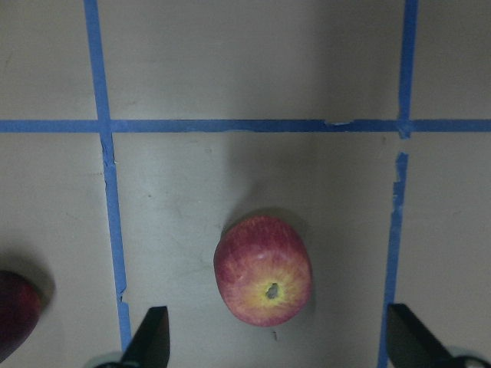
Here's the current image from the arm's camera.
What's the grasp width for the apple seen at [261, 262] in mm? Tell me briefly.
My estimate is 70 mm.

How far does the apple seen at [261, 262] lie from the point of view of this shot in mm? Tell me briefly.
The apple seen at [261, 262] sits about 245 mm away.

